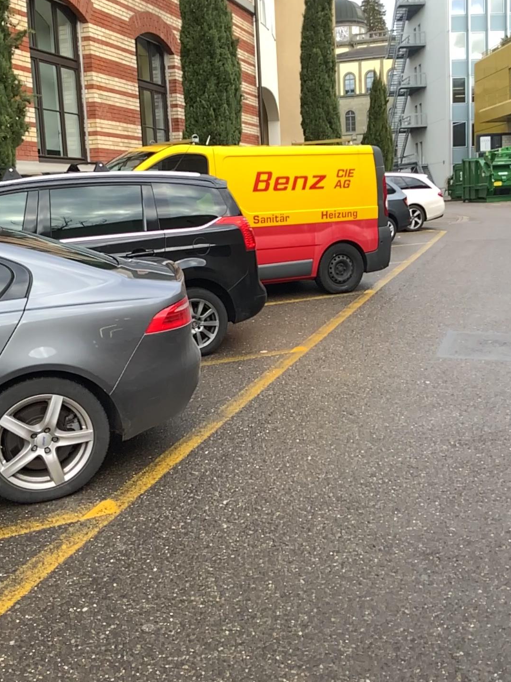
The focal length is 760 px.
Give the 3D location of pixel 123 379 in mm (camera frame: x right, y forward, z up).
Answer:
(-670, 3913, -194)

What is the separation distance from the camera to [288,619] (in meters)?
2.74

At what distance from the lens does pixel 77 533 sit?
3477mm

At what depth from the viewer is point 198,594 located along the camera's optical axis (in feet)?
9.63

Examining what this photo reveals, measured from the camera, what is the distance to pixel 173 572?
3100mm

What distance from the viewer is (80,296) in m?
3.95

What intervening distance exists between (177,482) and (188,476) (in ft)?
0.33

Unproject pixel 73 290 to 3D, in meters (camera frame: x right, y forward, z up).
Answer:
(-0.97, 4.07, 0.27)

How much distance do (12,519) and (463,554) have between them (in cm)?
204

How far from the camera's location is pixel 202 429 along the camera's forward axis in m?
4.73

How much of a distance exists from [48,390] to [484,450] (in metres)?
2.33

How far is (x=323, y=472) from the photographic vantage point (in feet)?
13.2

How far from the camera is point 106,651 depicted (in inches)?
104

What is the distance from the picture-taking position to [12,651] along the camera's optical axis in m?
2.66

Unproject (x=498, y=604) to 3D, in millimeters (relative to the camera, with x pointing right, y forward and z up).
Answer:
(875, 2756, -945)
